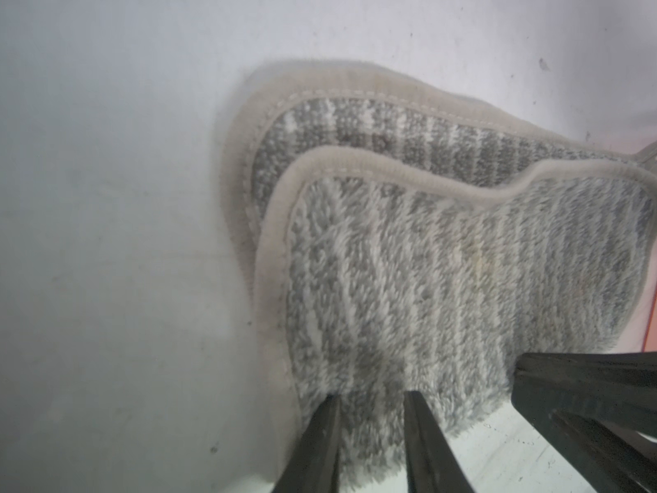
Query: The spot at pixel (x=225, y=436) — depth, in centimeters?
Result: 8.4 cm
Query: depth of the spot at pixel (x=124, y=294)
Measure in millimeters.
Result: 69 mm
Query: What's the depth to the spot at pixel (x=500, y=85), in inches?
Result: 4.2 in
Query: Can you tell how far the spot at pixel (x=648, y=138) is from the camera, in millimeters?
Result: 171 mm
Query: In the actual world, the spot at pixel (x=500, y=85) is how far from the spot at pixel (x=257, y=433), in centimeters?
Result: 14.9 cm
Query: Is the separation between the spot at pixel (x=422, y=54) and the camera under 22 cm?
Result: Yes
